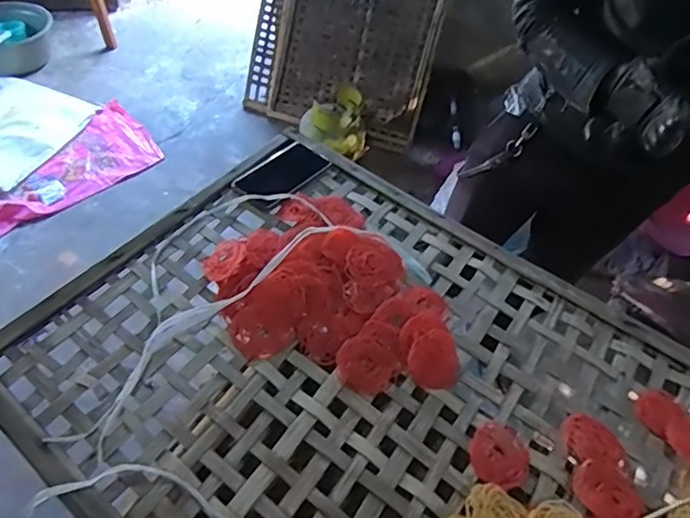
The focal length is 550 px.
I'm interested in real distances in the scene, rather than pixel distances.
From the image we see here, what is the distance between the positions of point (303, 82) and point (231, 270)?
1.808 metres

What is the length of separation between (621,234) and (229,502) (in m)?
0.965

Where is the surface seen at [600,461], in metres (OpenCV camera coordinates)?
(0.268, 0.210, 0.613)

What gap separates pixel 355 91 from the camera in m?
2.205

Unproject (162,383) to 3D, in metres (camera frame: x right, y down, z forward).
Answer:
(-0.204, 0.137, 0.614)

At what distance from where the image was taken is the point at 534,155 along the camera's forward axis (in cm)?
106.5

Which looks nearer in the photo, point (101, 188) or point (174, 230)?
point (174, 230)

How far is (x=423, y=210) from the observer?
2.775 ft

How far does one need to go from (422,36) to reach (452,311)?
1806 millimetres

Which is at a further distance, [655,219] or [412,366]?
[655,219]

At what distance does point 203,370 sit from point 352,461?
19.4cm

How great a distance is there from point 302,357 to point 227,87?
2251mm

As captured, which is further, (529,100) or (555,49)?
(529,100)

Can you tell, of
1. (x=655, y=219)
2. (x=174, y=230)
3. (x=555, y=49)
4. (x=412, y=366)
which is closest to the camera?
(x=412, y=366)

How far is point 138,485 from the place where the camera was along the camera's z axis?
545mm

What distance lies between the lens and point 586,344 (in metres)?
0.729

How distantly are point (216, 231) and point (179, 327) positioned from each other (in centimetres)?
17.4

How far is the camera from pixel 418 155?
234.2 centimetres

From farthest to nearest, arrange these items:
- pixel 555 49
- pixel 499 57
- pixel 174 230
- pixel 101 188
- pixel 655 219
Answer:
pixel 499 57 > pixel 101 188 > pixel 655 219 > pixel 555 49 > pixel 174 230

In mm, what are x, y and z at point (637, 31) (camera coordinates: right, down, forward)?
(453, -356, 849)

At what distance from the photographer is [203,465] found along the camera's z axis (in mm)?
572

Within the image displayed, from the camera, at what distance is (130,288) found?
2.250ft

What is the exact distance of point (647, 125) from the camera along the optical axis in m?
0.804
